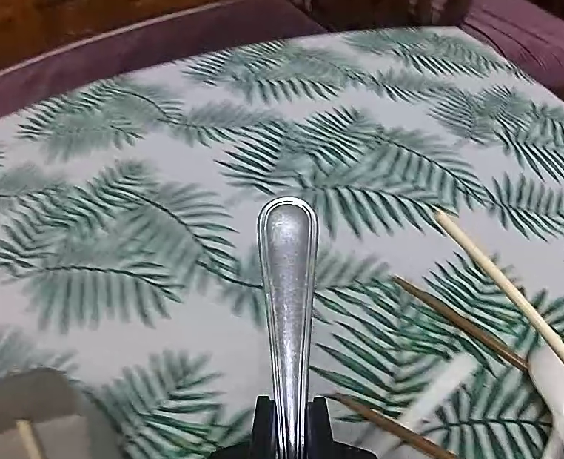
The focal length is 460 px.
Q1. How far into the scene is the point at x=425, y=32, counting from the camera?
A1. It's about 0.608 metres away.

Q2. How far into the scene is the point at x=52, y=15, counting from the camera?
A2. It's about 0.954 metres away.

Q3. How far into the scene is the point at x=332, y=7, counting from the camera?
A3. It's about 0.871 metres away.

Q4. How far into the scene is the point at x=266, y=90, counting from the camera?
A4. It's about 0.474 metres away.

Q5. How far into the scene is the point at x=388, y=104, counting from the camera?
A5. It's about 0.448 metres away.

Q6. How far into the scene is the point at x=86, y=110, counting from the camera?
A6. It's about 0.480 metres away.

